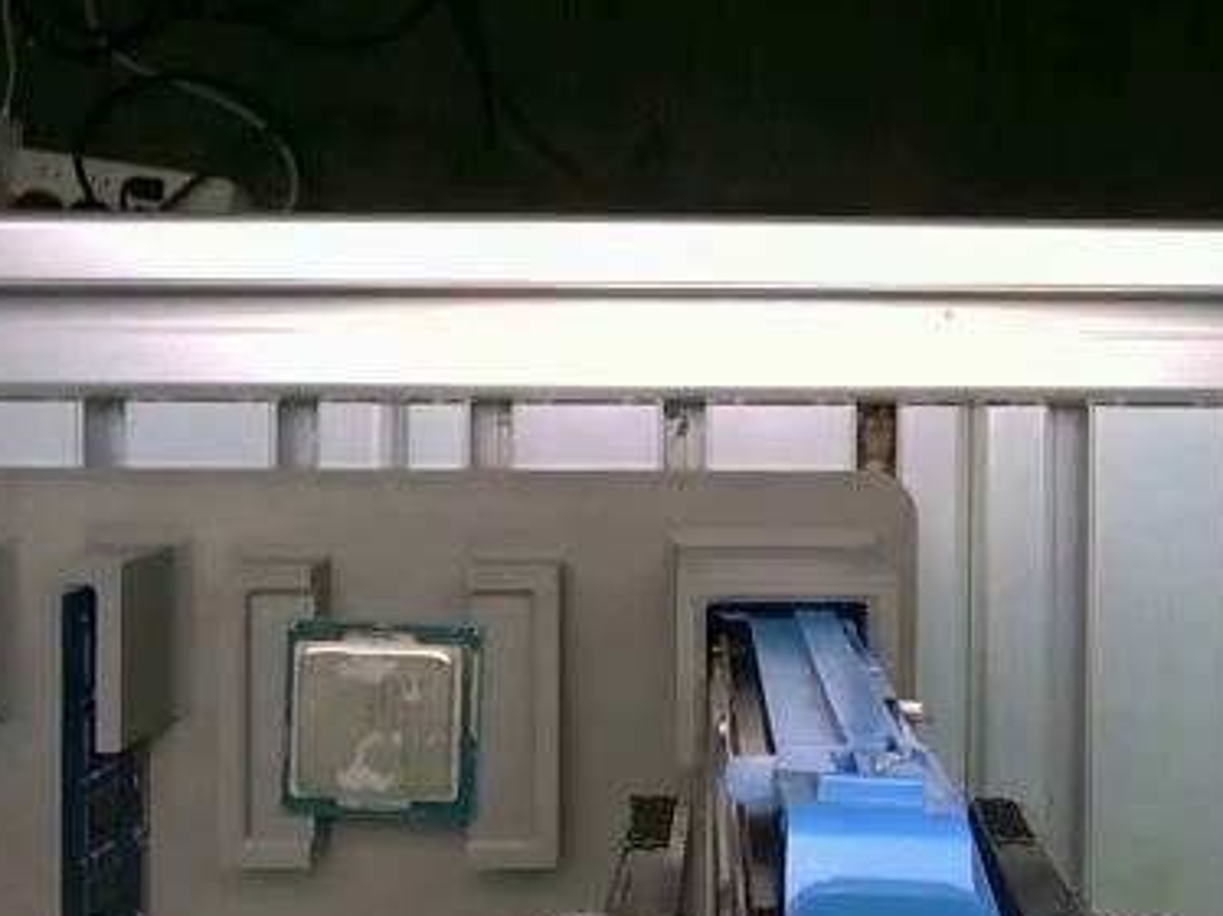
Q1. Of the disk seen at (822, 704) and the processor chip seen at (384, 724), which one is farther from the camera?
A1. The processor chip

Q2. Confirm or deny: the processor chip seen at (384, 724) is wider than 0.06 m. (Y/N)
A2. N

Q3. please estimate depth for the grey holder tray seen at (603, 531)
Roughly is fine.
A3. 26 cm

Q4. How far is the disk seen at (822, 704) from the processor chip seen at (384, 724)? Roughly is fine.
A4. 12 cm

